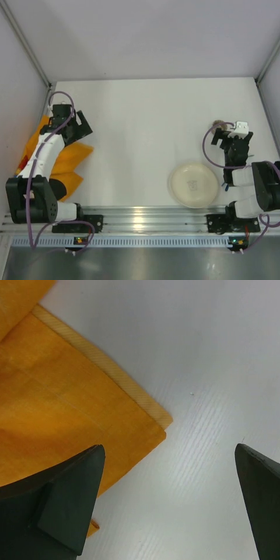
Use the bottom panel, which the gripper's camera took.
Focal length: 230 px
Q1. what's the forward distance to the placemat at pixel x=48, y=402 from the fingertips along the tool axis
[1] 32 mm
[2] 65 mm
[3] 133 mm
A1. 2

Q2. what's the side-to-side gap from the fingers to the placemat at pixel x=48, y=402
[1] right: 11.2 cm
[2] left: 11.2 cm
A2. 2

